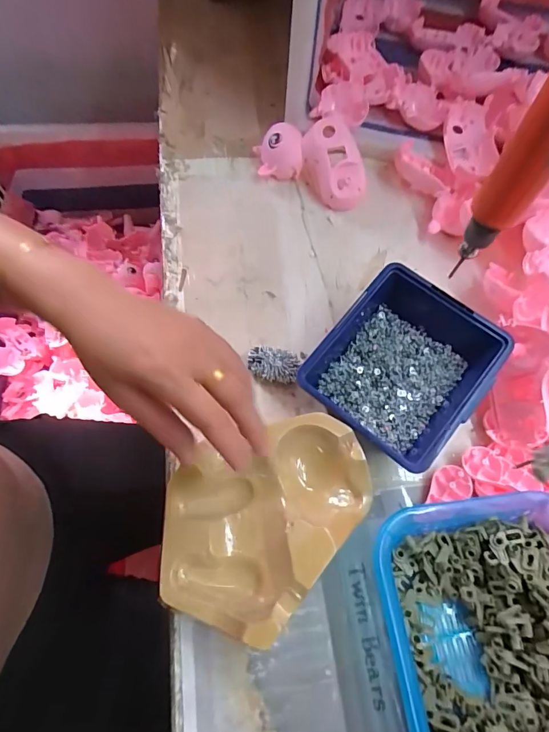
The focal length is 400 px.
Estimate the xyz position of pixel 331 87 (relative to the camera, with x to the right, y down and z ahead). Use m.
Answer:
(0.081, -0.396, 0.576)

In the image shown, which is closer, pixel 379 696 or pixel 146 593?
pixel 379 696

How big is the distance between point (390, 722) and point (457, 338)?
33.9 centimetres

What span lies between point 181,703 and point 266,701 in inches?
2.62

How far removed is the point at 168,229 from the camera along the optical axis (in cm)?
51.7

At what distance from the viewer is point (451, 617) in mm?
348

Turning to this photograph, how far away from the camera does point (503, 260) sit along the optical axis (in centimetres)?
48.5

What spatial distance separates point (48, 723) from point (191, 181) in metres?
0.648

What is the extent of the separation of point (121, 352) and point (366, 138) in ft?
1.726

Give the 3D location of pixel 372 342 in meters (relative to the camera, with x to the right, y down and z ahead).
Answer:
(0.105, -0.025, 0.436)

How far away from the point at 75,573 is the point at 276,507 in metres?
0.323

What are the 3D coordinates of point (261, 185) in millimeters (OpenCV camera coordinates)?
(-18, -253, 568)

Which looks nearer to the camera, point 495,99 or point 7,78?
point 495,99

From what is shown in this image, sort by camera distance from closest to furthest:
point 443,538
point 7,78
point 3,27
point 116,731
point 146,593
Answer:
point 443,538 → point 116,731 → point 146,593 → point 3,27 → point 7,78

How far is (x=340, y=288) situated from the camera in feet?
1.616

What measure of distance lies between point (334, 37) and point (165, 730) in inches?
36.16

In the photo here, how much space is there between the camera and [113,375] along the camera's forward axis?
0.251 m

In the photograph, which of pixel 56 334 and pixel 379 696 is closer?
pixel 379 696

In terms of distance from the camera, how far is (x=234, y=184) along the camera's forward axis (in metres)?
0.561

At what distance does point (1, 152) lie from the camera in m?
0.997

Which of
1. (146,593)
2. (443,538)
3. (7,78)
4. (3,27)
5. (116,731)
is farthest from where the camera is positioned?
(7,78)

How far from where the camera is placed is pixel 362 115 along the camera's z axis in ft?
1.848

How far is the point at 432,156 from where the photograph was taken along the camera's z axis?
0.563 m
